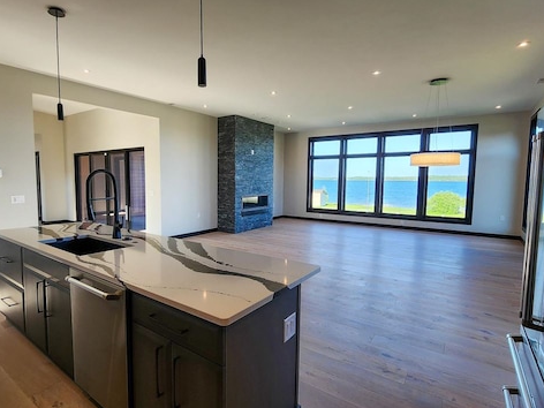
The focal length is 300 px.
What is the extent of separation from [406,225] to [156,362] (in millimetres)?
8775

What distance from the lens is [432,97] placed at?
6.18 metres

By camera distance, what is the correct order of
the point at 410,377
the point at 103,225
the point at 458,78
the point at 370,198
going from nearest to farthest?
the point at 410,377 < the point at 103,225 < the point at 458,78 < the point at 370,198

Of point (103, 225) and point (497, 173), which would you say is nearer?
point (103, 225)

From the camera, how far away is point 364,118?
27.1 feet

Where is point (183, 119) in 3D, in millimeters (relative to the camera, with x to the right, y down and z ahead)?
(-2075, -1971, 6783)

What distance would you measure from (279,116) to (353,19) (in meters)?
4.89

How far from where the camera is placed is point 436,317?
3.32m

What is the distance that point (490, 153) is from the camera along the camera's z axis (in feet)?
26.0

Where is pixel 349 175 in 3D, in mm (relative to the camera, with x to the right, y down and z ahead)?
(2374, -893, 9843)

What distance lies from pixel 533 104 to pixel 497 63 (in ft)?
11.2

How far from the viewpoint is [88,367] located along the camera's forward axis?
67.9 inches

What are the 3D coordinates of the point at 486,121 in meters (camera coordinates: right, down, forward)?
(5.10, -1.99, 7.93)

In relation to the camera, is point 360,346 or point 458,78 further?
point 458,78

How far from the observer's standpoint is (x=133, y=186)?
690 centimetres

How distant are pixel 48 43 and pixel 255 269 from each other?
3665mm

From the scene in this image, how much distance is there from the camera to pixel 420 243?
699 cm

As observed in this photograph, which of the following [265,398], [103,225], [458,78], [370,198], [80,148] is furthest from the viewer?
[370,198]

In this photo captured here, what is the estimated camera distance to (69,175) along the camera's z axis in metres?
7.62

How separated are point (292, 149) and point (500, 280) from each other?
7.34m

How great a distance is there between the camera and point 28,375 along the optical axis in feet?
6.48

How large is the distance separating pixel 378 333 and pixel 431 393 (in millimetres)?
770

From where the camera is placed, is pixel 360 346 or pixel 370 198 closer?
pixel 360 346
